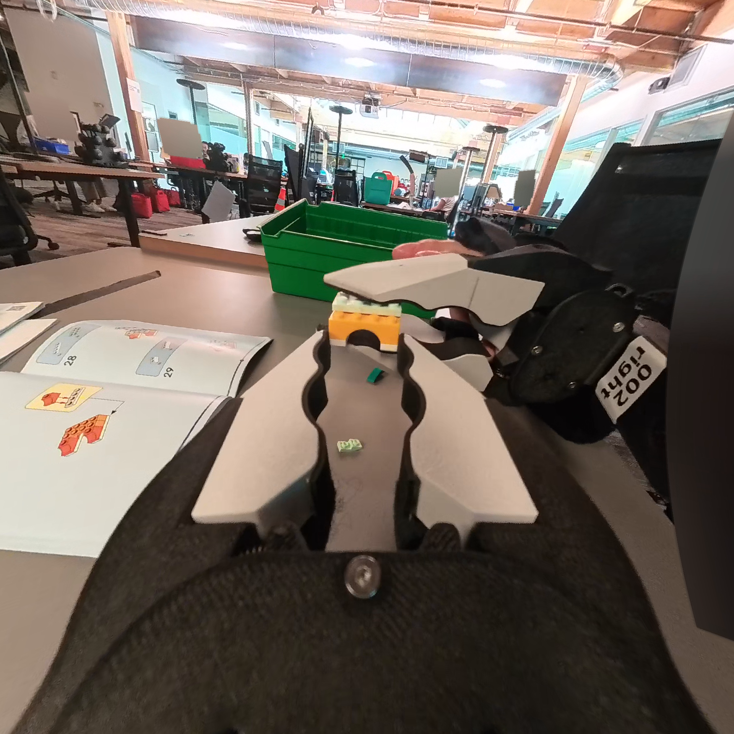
Operator: Does the gap between the lens and the surface at (55, 422) exceed 10 centimetres?
Robot: Yes
Operator: What depth would a depth sensor at the camera report for the surface at (62, 730)? Roughly is fine. Write numbers in words.
Robot: Four centimetres
Operator: please estimate depth for the surface at (71, 262)
Roughly is fine. Write numbers in words.
Robot: Fifty centimetres
Operator: How far apart, point to point, are the surface at (604, 5) and the surface at (518, 51)? Roughly is fine. Write numbers in words.
Robot: One hundred twenty-six centimetres
Operator: Quick one: depth of the surface at (192, 499)? Roughly is fine. Write numbers in words.
Robot: Seven centimetres
Operator: How far away from the viewer does the surface at (604, 5) sit? Roughly is fine. Write numbers in words.
Robot: Four hundred sixteen centimetres
